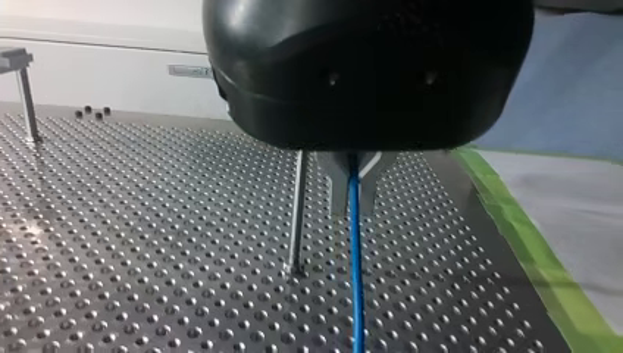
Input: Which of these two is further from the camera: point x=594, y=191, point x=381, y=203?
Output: The farther one is point x=594, y=191.
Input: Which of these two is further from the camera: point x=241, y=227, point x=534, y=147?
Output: The farther one is point x=534, y=147.
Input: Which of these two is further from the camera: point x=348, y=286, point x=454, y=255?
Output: The farther one is point x=454, y=255.
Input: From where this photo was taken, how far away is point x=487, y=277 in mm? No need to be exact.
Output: Maybe 374 mm.
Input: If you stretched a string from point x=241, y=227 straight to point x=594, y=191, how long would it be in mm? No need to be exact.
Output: Somewhere around 473 mm.
